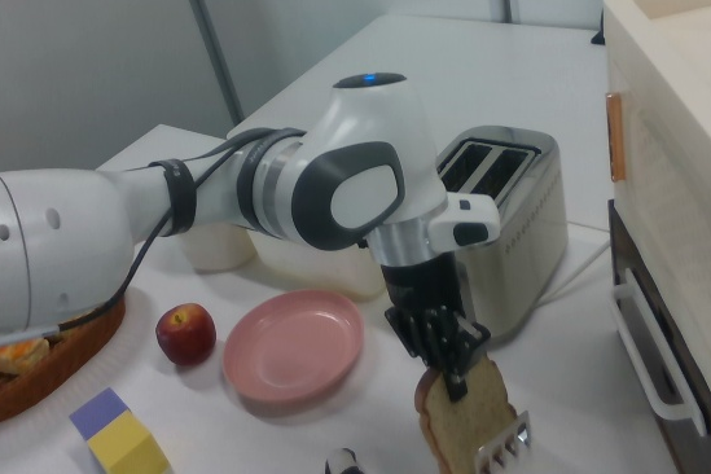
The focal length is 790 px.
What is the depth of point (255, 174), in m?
0.687
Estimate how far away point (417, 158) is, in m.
0.706
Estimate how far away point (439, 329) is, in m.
0.783
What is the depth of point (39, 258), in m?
0.492
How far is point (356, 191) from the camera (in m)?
0.652
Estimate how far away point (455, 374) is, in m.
0.806
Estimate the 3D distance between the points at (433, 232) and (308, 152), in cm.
14.9
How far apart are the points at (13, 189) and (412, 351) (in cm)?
47.1
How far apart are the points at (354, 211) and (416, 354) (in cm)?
25.2
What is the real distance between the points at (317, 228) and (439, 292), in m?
0.171
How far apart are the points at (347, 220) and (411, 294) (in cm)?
14.3
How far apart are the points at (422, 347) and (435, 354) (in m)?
0.019
